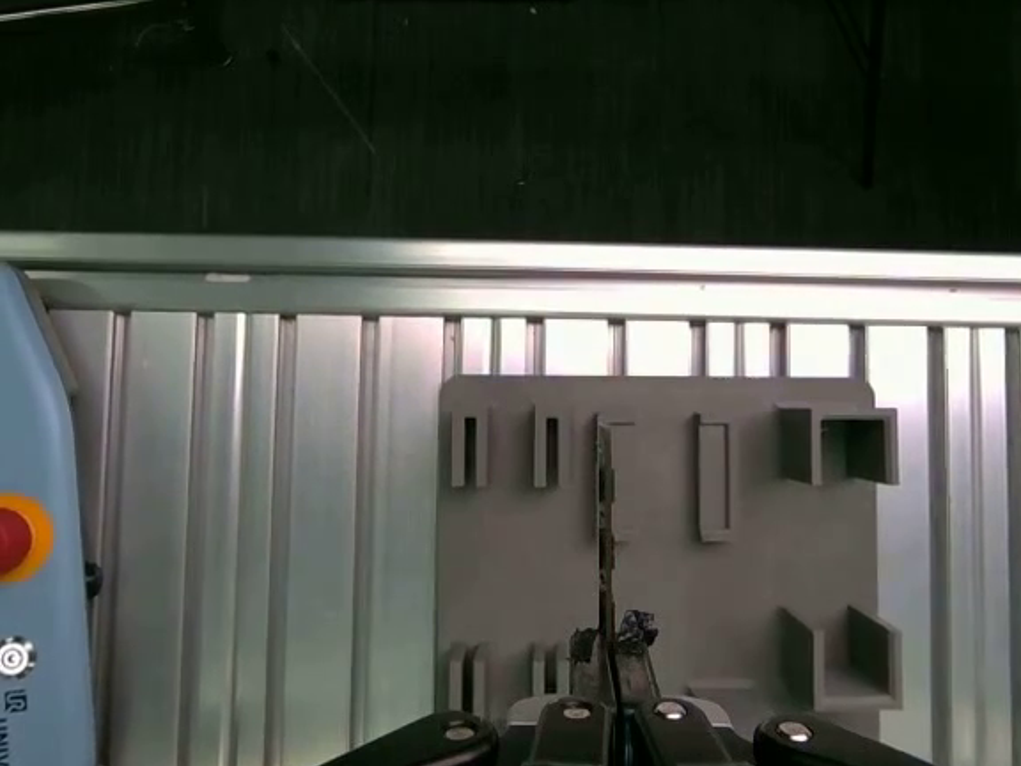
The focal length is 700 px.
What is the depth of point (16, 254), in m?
0.33
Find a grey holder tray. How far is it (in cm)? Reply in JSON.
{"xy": [747, 477], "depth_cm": 33.2}
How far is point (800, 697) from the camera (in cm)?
31.1
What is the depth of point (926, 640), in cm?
33.5
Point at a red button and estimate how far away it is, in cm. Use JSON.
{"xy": [15, 531], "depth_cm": 28.0}
